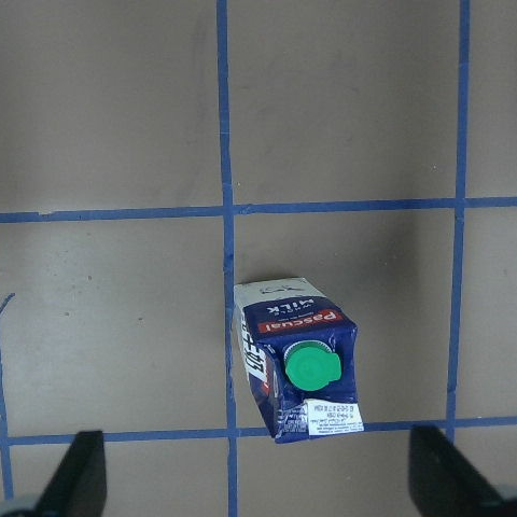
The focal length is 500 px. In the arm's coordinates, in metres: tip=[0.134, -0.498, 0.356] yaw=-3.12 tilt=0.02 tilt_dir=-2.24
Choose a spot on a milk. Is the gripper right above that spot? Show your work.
Milk: at (301, 361)
Spot straight below the gripper: (225, 287)
Gap right in the picture ≈ 0.045 m
Gap up in the picture ≈ -0.022 m
Picture right, in the arm's axes = (cos(yaw), sin(yaw)) = (cos(-3.12), sin(-3.12)) = (-1.000, -0.022)
Picture up, in the arm's axes = (-sin(yaw), cos(yaw)) = (0.022, -1.000)
Move = gap right * picture right + gap up * picture up = 0.045 * (-1.000, -0.022) + (-0.022) * (0.022, -1.000) = (-0.045, 0.021) m
Target = tip + move = (0.134, -0.498) + (-0.045, 0.021) = (0.089, -0.477) m
Length of the move = sqrt((-0.045)^2 + 0.021^2) = 0.050 m
Lined up (within 0.02 m)? 0.050 >= 0.02, so no
